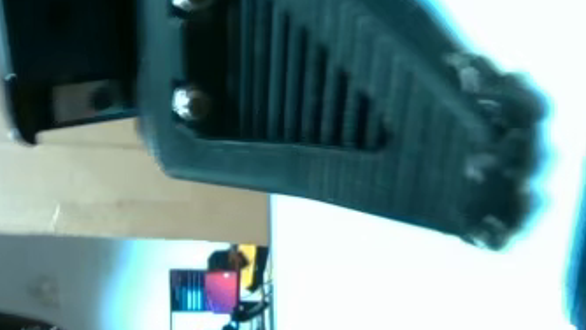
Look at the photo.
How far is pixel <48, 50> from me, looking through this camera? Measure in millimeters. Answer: 100 mm
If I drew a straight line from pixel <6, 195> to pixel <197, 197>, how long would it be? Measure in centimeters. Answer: 30.2 cm
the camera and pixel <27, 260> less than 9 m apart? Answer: yes
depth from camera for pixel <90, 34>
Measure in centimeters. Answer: 10.1 cm
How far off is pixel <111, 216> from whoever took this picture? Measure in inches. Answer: 36.5 in
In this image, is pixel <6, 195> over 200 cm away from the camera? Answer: no
